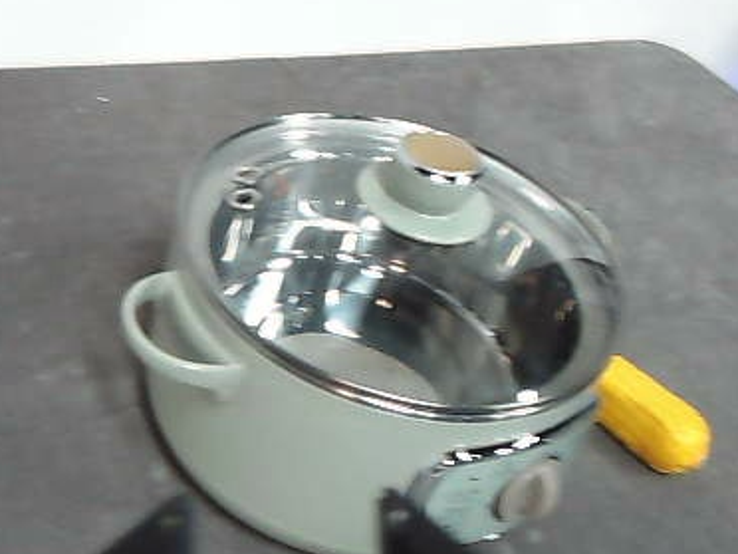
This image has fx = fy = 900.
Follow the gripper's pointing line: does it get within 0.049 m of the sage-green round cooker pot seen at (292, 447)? No
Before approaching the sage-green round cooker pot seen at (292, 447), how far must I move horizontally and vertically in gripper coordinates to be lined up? 3 mm right / 120 mm down
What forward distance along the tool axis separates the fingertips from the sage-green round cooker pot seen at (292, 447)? 254 mm
